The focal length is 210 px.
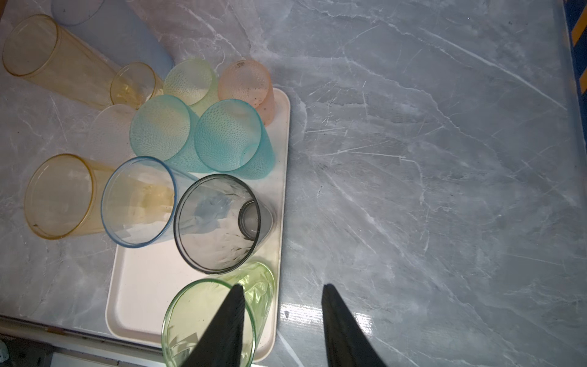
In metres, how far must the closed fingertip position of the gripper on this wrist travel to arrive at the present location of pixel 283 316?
0.244

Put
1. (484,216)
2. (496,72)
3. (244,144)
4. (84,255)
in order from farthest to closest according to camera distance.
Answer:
(84,255)
(496,72)
(484,216)
(244,144)

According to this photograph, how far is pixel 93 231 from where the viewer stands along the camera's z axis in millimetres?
225

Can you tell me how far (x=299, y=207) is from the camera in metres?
0.319

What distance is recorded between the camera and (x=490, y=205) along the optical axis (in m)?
0.284

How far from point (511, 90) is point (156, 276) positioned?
0.604m

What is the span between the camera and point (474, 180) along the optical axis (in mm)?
291

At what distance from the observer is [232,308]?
0.078 metres

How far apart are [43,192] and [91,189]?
0.060m

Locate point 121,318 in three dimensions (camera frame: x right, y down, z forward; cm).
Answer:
(-26.1, 20.9, 32.5)

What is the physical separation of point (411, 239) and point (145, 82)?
452 mm

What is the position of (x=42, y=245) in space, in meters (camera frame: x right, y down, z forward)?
(-0.439, 0.115, 0.370)

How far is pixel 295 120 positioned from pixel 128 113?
9.16 inches

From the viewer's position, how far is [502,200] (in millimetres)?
283

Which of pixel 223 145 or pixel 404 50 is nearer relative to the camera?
pixel 223 145

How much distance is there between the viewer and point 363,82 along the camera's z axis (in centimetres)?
33.8

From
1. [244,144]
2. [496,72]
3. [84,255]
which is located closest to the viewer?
[244,144]

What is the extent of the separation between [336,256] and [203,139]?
9.15 inches

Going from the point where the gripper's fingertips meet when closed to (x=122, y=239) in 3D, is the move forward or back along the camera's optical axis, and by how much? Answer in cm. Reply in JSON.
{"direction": "forward", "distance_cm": 10.5}

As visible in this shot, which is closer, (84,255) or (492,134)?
(492,134)

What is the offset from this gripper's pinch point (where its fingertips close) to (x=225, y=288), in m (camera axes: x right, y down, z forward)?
(-0.052, 0.040, 0.085)

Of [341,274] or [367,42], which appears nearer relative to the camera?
[341,274]

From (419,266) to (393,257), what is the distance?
0.112 feet

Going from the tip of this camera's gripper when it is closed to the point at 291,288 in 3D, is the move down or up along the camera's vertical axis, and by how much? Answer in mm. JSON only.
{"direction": "down", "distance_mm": 101}

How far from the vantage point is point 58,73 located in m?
0.265

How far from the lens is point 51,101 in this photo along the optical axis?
0.425 m

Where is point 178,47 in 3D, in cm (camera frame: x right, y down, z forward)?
(-21.0, -23.8, 40.2)
